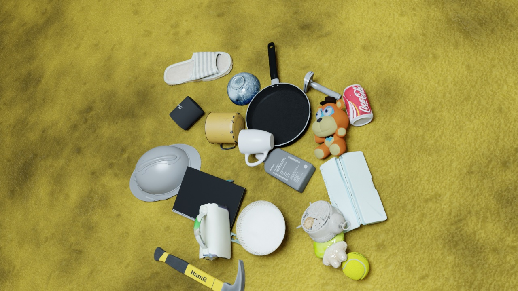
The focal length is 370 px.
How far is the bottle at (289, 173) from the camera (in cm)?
107.2
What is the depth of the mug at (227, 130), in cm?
115.7
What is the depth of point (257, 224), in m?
0.99
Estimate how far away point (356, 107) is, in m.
1.00
